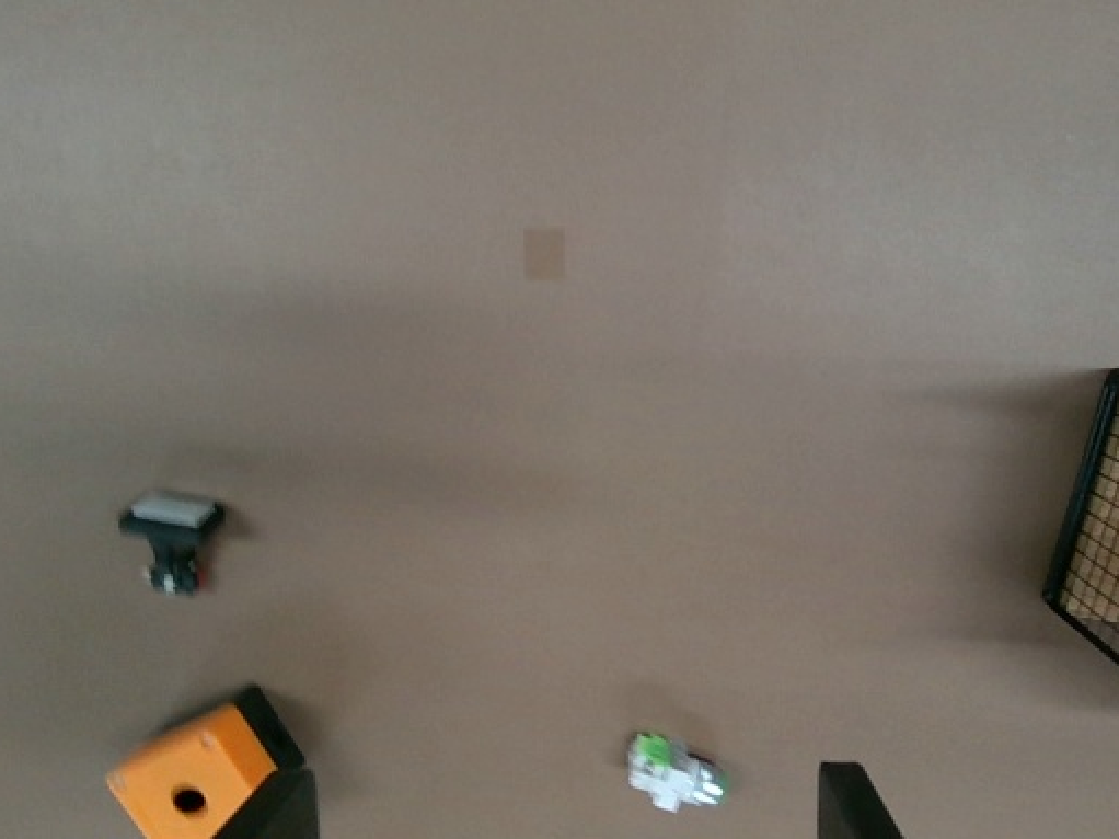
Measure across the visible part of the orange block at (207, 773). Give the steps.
Actual span ≈ 8.5 cm
Endpoints: (138, 825), (254, 738)
Span in the image = √((254 − 138)² + (825 − 738)²) = 145 px
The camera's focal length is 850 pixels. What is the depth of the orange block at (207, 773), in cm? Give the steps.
Depth = focal length × actual span ÷ span in the image = 850 × 8.5 ÷ 145 = 49.8 cm
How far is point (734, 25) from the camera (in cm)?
46.9
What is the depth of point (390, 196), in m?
0.491
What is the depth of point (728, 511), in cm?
54.1
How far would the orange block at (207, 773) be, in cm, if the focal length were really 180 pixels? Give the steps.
Depth = focal length × actual span ÷ span in the image = 180 × 8.5 ÷ 145 = 10.6 cm
